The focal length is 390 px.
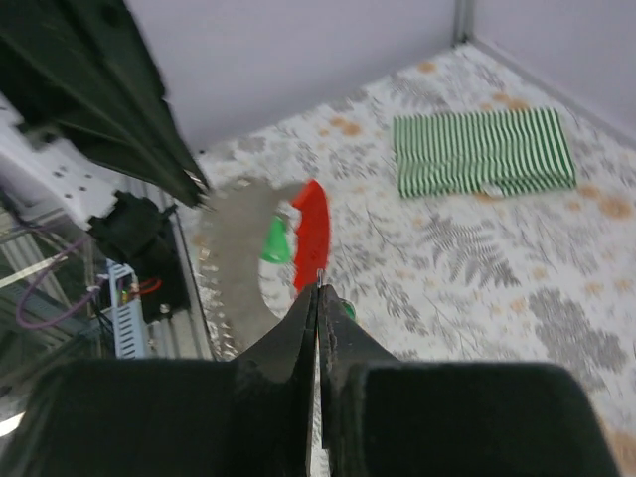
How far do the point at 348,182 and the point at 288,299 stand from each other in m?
0.234

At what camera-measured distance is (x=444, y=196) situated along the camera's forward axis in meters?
0.611

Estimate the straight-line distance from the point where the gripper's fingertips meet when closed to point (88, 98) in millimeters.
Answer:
122

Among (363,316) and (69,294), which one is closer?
(363,316)

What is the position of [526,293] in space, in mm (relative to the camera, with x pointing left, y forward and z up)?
(-263, 497, -65)

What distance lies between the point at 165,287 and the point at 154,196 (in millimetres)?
219

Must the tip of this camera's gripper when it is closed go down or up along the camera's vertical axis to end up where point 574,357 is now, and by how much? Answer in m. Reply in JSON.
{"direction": "down", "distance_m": 0.113}

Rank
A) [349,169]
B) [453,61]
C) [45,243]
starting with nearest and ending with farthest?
1. [349,169]
2. [45,243]
3. [453,61]

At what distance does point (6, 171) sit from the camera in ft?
2.352

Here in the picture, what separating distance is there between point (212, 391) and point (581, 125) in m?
0.793

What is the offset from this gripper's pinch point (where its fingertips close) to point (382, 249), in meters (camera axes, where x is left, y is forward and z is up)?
(-0.090, 0.425, 0.008)

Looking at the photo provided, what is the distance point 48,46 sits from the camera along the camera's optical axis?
0.485 feet

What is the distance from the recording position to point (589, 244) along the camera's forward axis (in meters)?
0.521

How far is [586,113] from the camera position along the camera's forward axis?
0.662 m

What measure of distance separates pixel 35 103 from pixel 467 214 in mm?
537

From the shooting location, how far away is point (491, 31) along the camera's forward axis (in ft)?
2.689

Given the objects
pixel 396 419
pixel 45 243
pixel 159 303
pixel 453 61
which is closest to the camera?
pixel 396 419

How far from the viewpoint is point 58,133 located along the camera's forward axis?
0.195m

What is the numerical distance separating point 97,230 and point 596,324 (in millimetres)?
624

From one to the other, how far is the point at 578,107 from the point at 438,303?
46.4 cm

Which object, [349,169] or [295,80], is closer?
[349,169]

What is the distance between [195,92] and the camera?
757 mm

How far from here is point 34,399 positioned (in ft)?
0.109

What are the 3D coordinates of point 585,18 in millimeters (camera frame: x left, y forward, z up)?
(-422, 615, 359)

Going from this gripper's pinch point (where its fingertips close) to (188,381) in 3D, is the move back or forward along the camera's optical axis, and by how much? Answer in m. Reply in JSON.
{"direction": "back", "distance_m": 0.116}

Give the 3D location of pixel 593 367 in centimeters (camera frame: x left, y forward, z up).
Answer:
(-30.7, 43.3, -14.0)

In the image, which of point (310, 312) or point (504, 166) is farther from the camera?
point (504, 166)
